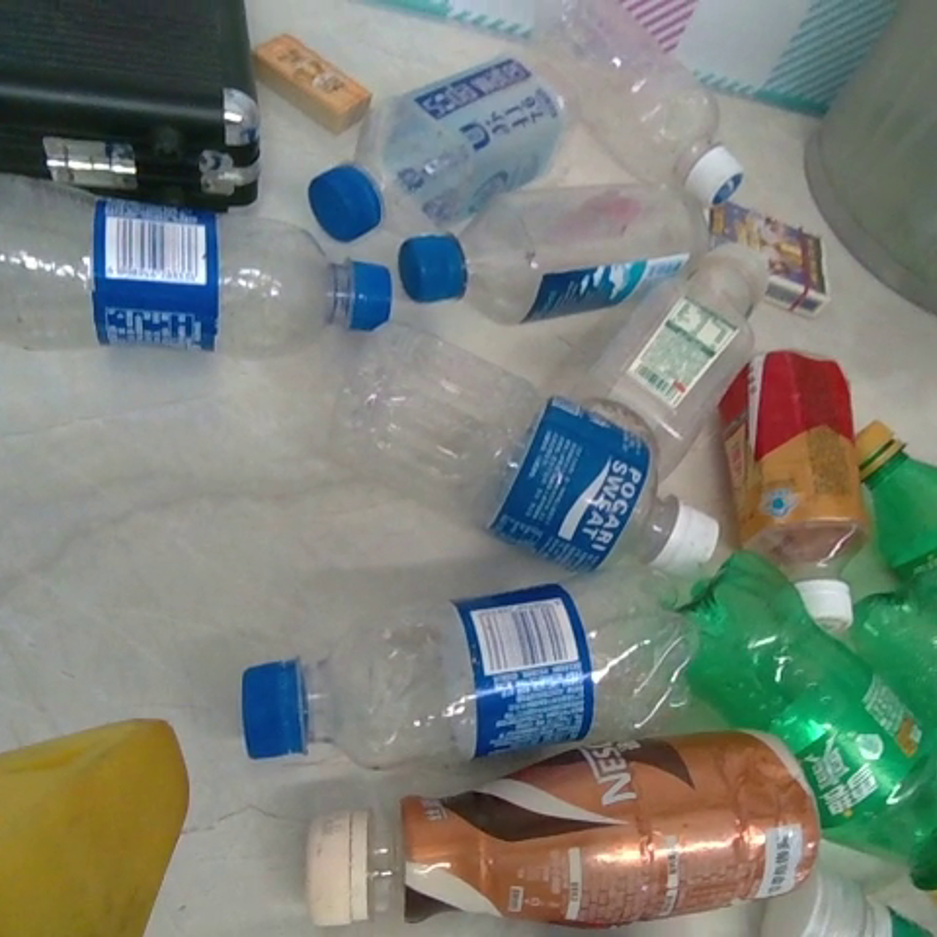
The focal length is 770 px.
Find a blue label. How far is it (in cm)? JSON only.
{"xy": [155, 252], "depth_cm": 27.9}
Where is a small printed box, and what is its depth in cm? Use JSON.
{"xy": [793, 252], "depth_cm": 48.0}
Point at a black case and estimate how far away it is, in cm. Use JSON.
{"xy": [125, 98], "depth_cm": 29.8}
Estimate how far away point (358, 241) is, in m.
0.376
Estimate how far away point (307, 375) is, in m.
0.341
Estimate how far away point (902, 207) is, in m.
0.495
